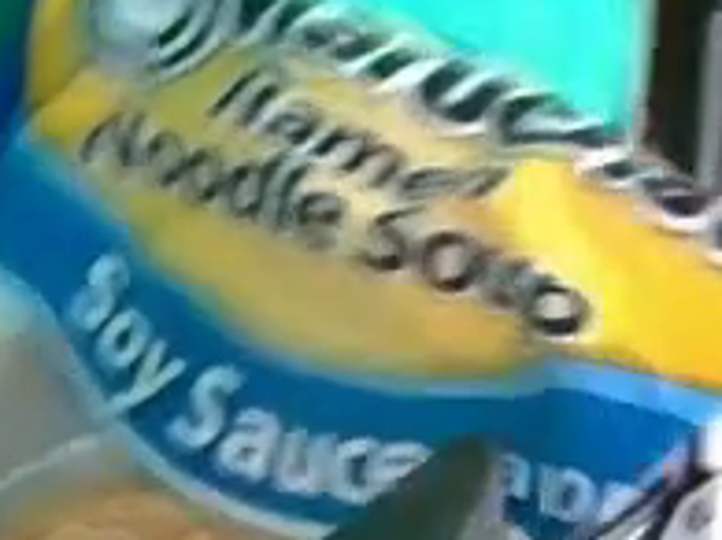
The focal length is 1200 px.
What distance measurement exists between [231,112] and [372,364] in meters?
0.04

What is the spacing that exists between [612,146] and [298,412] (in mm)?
45

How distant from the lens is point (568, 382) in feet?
0.39

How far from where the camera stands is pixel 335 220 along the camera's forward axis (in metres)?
0.14

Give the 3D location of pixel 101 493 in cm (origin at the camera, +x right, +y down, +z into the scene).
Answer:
(-2.8, 2.6, 14.6)

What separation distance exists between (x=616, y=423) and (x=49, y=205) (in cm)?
7.8

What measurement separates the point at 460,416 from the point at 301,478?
2.0 centimetres

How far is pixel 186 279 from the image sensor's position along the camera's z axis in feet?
0.47

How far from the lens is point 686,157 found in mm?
286

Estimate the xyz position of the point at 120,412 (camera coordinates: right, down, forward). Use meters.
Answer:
(-0.027, 0.016, 0.147)

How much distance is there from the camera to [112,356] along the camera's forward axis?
0.488 feet

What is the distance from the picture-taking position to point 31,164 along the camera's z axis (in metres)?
0.16

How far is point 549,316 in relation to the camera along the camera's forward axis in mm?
122

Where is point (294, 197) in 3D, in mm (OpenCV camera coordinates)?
(-7, -8, 139)

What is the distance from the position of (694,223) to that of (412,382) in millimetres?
34

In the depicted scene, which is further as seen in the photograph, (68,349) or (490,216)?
(68,349)

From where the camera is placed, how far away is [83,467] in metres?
0.15

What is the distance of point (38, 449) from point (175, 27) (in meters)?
0.05

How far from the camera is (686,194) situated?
0.13 meters
